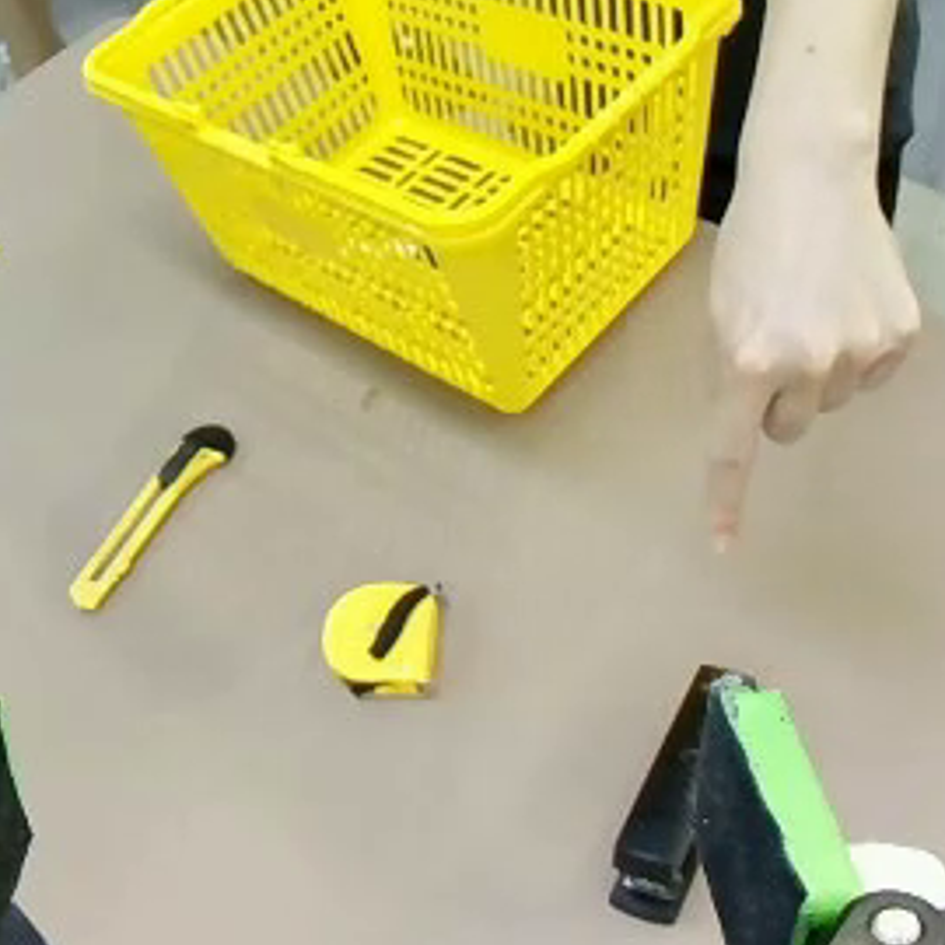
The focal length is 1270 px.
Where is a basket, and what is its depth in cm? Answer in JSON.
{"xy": [428, 117], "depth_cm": 95.5}
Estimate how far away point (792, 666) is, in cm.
58.9
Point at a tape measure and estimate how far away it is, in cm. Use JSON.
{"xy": [383, 631], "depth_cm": 64.2}
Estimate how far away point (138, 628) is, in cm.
71.1
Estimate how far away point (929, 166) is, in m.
2.066
